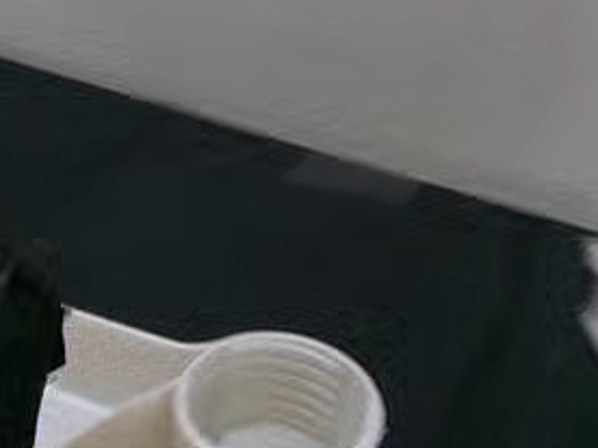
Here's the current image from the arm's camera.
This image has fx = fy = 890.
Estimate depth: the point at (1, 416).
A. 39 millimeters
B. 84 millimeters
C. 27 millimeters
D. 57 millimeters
B
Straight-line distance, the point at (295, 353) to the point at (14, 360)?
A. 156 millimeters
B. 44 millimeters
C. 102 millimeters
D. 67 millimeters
A
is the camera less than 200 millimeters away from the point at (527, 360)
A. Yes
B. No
B
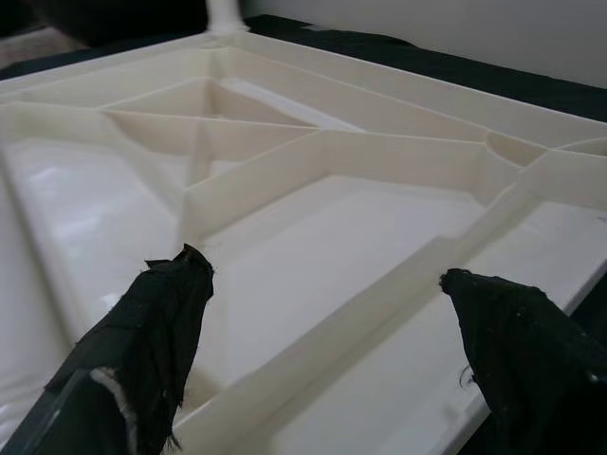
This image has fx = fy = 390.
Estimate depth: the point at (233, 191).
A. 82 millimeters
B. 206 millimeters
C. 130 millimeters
B
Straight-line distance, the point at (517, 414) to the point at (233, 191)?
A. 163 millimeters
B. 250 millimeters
A
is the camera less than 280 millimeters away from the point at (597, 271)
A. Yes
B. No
A
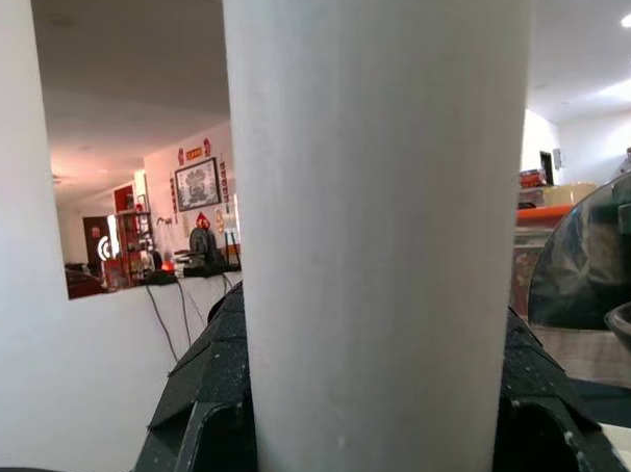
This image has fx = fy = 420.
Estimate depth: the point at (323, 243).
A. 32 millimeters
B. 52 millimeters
B
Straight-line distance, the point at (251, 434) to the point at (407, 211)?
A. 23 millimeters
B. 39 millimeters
B
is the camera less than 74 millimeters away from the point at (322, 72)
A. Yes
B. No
A
